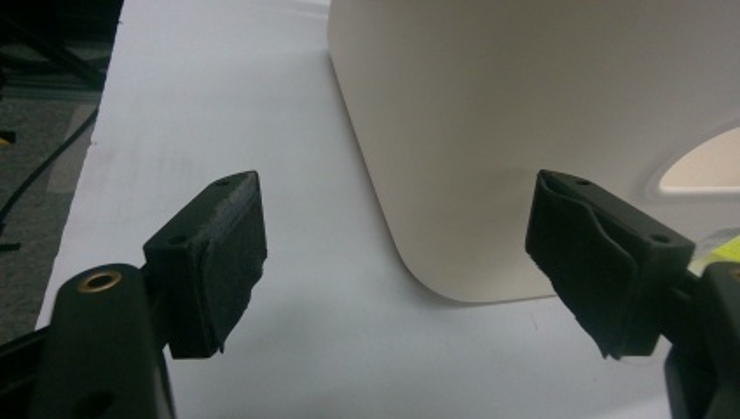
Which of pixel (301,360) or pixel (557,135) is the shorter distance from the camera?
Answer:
Pixel (557,135).
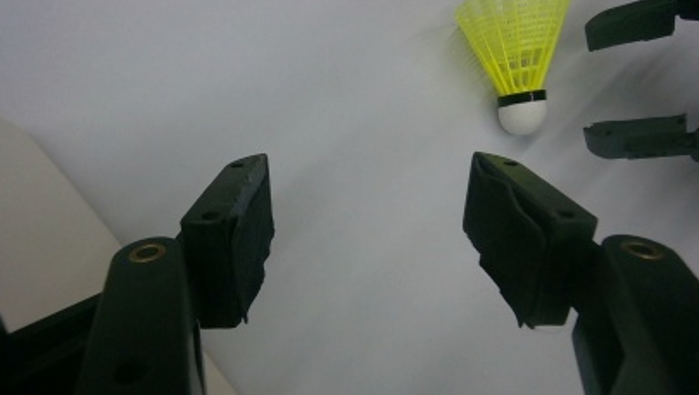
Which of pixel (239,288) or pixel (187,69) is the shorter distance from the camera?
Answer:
Pixel (239,288).
